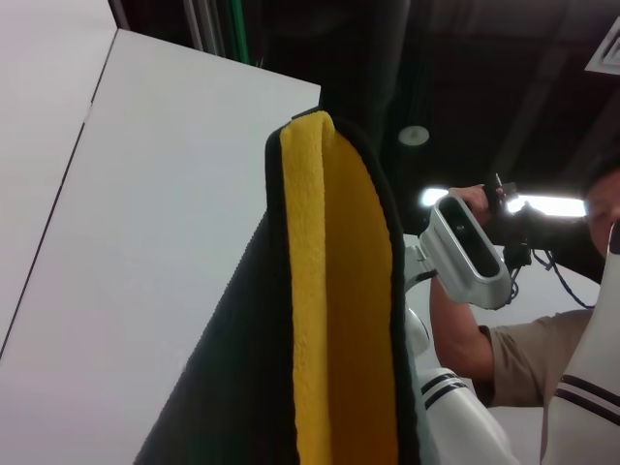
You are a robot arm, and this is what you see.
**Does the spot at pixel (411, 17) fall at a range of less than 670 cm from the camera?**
yes

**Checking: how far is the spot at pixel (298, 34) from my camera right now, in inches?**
It's 114.3 in away.

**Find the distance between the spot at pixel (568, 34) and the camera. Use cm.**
I'd say 298.7 cm.

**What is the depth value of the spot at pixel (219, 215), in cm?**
Estimated at 98.2 cm.

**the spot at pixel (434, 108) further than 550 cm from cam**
no

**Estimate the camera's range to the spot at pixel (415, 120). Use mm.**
Approximately 4052 mm.

